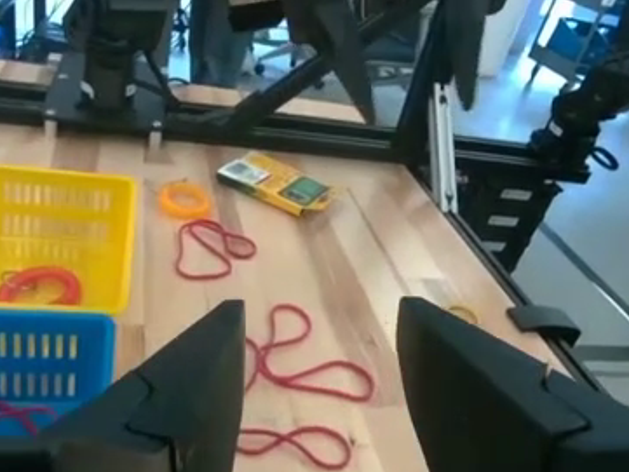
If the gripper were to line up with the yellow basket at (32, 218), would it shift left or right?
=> left
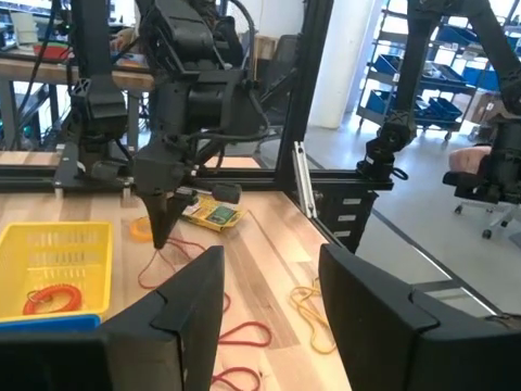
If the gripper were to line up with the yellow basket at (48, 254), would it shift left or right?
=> left
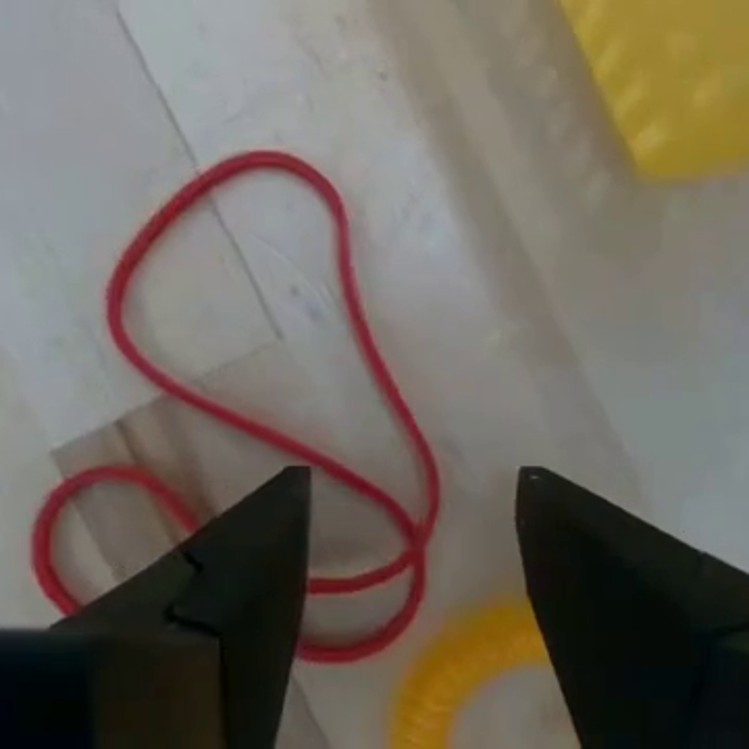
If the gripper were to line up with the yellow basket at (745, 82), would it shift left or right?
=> right
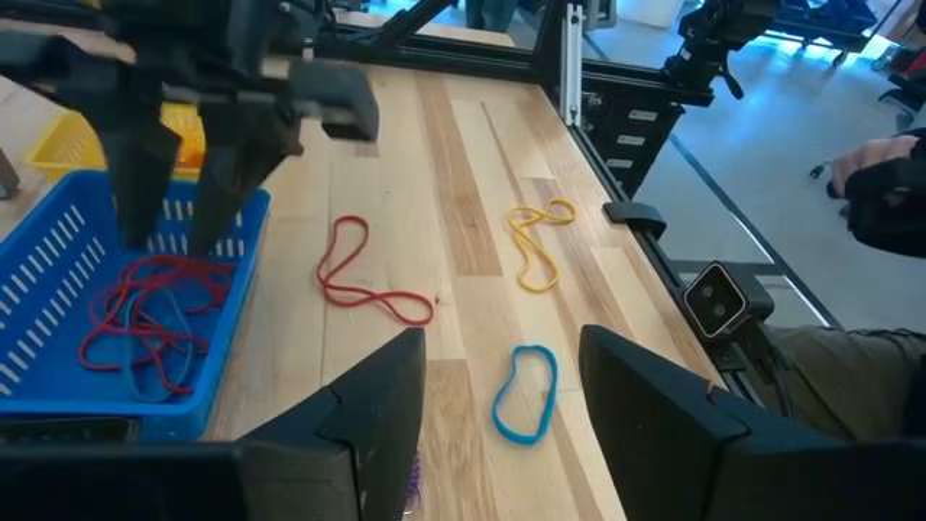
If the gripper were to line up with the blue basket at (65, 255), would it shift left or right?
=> left
